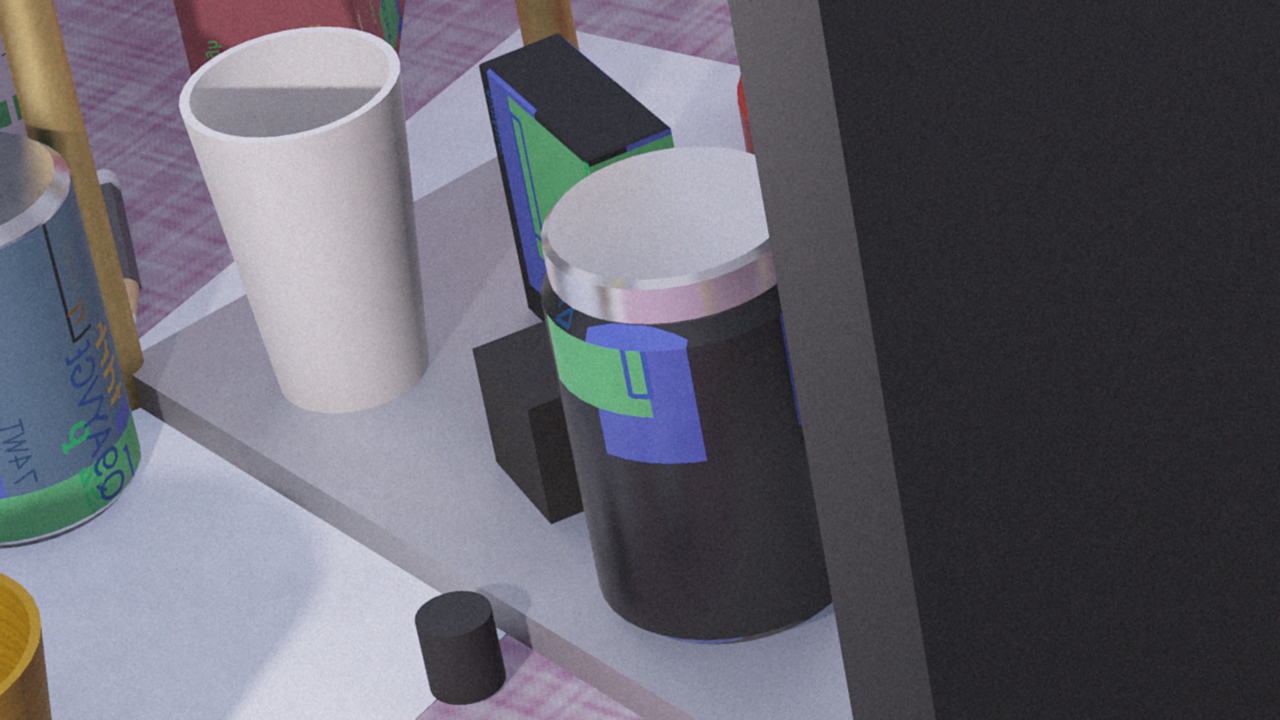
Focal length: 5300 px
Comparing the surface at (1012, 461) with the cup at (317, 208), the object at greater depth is the cup at (317, 208).
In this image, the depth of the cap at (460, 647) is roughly 1.5 m.
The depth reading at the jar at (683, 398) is 1.5 m.
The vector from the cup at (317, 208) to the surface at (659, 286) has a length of 0.2 m.
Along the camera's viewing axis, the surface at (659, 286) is 1.4 m out.
